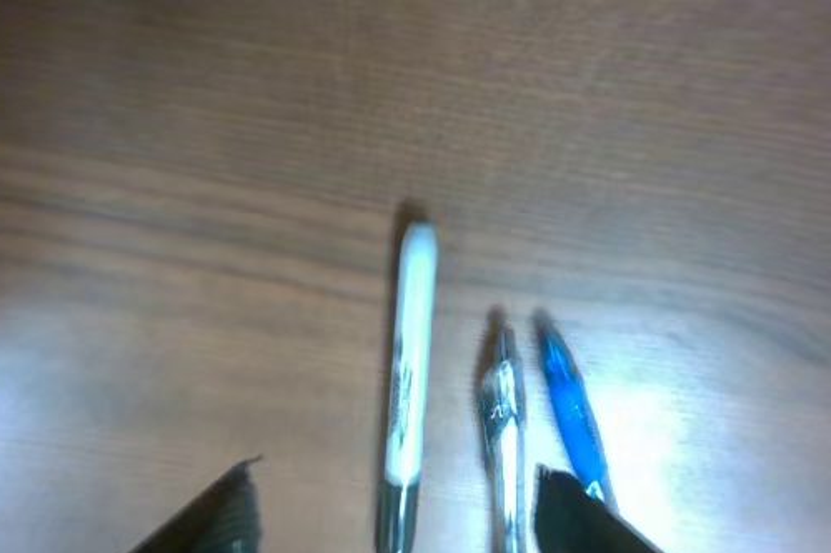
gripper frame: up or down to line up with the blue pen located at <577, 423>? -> Move down.
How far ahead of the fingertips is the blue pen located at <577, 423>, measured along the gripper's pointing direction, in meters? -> Approx. 0.069 m.
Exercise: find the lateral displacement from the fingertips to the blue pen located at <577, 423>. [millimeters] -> Estimate: 56 mm right.
